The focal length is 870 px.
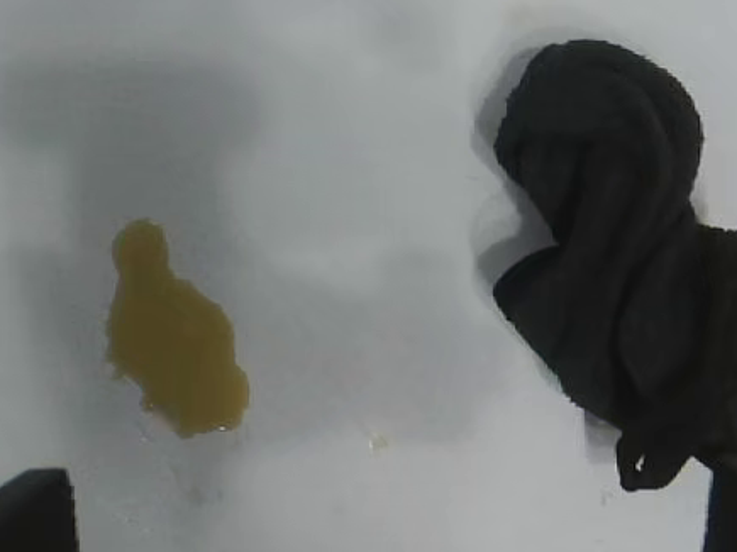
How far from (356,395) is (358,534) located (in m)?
0.045

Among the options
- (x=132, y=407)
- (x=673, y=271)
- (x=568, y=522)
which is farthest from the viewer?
(x=132, y=407)

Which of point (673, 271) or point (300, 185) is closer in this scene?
point (673, 271)

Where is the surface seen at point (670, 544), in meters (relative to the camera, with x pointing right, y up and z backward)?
(0.089, -0.079, -0.255)

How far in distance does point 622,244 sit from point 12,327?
20.9cm

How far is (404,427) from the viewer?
0.900 feet

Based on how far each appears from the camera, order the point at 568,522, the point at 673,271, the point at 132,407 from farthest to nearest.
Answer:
the point at 132,407, the point at 568,522, the point at 673,271

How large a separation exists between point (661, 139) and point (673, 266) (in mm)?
33

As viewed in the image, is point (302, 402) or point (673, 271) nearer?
point (673, 271)

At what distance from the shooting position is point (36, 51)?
0.308 meters

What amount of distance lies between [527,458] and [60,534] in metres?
0.176

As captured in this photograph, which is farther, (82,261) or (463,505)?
(82,261)

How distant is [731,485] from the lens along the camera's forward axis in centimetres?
11.1

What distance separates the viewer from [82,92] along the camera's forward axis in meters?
0.304

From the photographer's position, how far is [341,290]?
0.280 m

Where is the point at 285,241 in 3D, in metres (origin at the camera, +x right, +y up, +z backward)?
(-0.027, 0.011, -0.285)

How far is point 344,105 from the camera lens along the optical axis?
28.2 centimetres

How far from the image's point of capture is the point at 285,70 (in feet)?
0.941

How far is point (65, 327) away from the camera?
0.303 meters

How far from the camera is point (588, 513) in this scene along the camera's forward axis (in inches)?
10.26

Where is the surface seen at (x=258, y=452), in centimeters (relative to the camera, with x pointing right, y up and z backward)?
(-3.6, -5.9, -28.5)

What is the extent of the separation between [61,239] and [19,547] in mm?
215

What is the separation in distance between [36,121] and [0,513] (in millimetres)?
232
